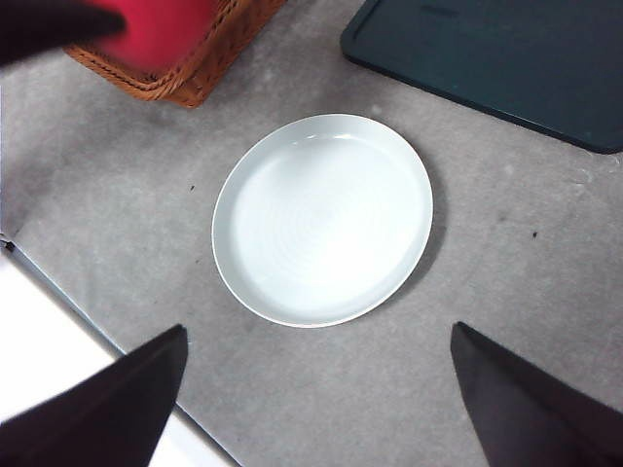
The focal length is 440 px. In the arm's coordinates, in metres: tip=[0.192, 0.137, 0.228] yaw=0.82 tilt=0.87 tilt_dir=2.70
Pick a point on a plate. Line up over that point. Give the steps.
Plate: pixel (321, 220)
Spot straight below the gripper: (419, 401)
Gap right in the image ≈ -0.067 m
Gap up in the image ≈ 0.142 m
Image right, in the arm's axes = (cos(yaw), sin(yaw)) = (cos(0.82), sin(0.82)) = (0.682, 0.731)
Image up, in the arm's axes = (-sin(yaw), cos(yaw)) = (-0.731, 0.682)
Move = gap right · image right + gap up · image up = -0.067 · (0.682, 0.731) + 0.142 · (-0.731, 0.682) = (-0.149, 0.048) m
Target = tip + move = (0.192, 0.137) + (-0.149, 0.048) = (0.043, 0.185) m
Distance to move = √((-0.149)² + 0.048²) = 0.157 m
Lined up to begin with (within 0.02 m)? 0.157 ≥ 0.02, so no
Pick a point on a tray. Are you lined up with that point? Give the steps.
Tray: pixel (507, 59)
Spot straight below the gripper: (419, 401)
Gap right in the image ≈ 0.098 m
Gap up in the image ≈ 0.265 m
Image right, in the arm's axes = (cos(yaw), sin(yaw)) = (cos(0.82), sin(0.82)) = (0.682, 0.731)
Image up, in the arm's axes = (-sin(yaw), cos(yaw)) = (-0.731, 0.682)
Move = gap right · image right + gap up · image up = 0.098 · (0.682, 0.731) + 0.265 · (-0.731, 0.682) = (-0.127, 0.252) m
Target = tip + move = (0.192, 0.137) + (-0.127, 0.252) = (0.065, 0.389) m
Distance to move = √((-0.127)² + 0.252²) = 0.282 m
Lined up (within 0.02 m)? 0.282 ≥ 0.02, so no
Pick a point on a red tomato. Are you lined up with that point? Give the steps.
Red tomato: pixel (165, 30)
Spot straight below the gripper: (419, 401)
Gap right in the image ≈ -0.096 m
Gap up in the image ≈ 0.175 m
Image right, in the arm's axes = (cos(yaw), sin(yaw)) = (cos(0.82), sin(0.82)) = (0.682, 0.731)
Image up, in the arm's axes = (-sin(yaw), cos(yaw)) = (-0.731, 0.682)
Move = gap right · image right + gap up · image up = -0.096 · (0.682, 0.731) + 0.175 · (-0.731, 0.682) = (-0.193, 0.049) m
Target = tip + move = (0.192, 0.137) + (-0.193, 0.049) = (-0.001, 0.186) m
Distance to move = √((-0.193)² + 0.049²) = 0.199 m
Lined up (within 0.02 m)? 0.199 ≥ 0.02, so no
